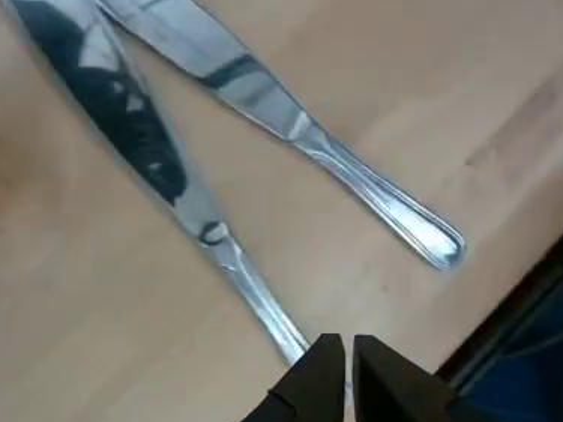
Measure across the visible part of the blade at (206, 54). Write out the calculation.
Real size ~ 1.9 cm
Endpoints: (191, 76), (226, 28)
Apparent size = sqrt((226 - 191)**2 + (76 - 28)**2) = 59 px
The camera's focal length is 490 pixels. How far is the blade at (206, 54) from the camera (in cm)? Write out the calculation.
Distance from the camera = focal length * real size / apparent size = 490 * 1.9 / 59 = 15.8 cm
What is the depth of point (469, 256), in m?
0.252
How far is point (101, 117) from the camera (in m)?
0.151
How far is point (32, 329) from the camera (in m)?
0.165
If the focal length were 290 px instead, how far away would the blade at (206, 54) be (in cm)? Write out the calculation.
Distance from the camera = focal length * real size / apparent size = 290 * 1.9 / 59 = 9.3 cm
